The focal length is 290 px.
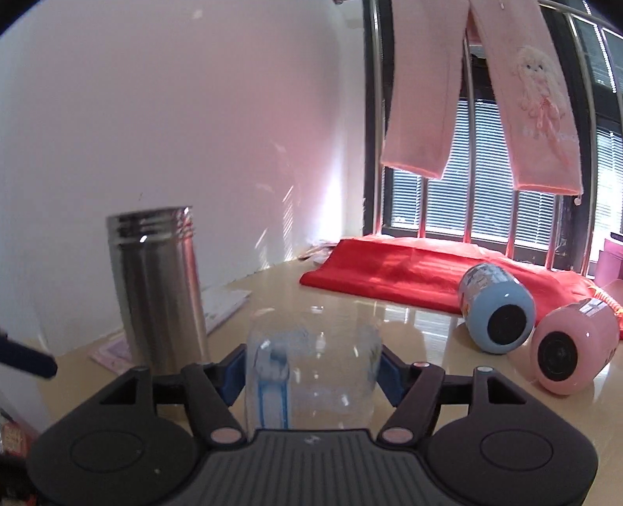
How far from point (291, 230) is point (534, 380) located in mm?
569

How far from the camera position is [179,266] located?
16.5cm

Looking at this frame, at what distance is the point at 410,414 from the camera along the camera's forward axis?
62 millimetres

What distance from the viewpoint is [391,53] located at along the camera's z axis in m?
0.714

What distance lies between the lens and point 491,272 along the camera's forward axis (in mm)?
299

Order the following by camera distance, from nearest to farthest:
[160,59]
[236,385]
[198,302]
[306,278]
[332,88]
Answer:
1. [236,385]
2. [198,302]
3. [160,59]
4. [306,278]
5. [332,88]

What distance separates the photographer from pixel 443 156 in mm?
626

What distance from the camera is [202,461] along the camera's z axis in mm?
41

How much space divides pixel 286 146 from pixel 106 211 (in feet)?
1.391

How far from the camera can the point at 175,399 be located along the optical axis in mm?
83

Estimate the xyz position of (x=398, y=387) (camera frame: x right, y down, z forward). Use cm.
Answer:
(3.3, 5.0, 9.7)

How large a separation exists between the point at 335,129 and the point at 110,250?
796mm

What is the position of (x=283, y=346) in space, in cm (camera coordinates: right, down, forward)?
(-1.1, 3.7, 11.1)

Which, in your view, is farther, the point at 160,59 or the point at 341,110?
the point at 341,110

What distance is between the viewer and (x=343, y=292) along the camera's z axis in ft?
1.545

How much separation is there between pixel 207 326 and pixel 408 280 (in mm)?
344

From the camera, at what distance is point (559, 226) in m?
0.639

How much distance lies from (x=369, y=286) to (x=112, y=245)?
1.259ft

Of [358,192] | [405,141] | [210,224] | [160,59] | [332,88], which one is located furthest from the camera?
[358,192]

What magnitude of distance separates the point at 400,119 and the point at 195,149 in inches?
20.51

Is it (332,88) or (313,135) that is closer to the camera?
(313,135)

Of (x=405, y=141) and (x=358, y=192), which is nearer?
(x=405, y=141)

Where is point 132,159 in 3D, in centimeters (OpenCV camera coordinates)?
(-22.4, -12.3, 30.4)
